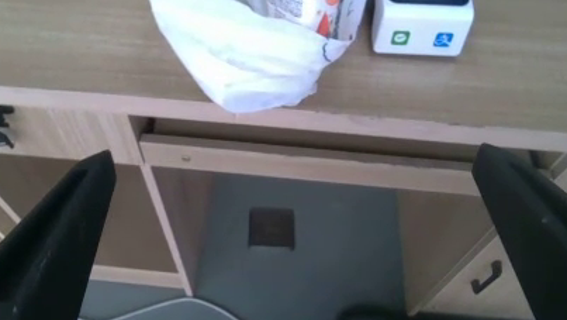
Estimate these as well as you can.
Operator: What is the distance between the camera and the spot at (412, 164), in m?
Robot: 0.572
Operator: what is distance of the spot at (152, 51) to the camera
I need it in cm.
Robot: 51.0
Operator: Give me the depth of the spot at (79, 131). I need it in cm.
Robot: 54.6
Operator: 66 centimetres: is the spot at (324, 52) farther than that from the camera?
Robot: no
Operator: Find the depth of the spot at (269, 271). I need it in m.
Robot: 1.121
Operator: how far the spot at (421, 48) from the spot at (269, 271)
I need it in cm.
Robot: 73.8
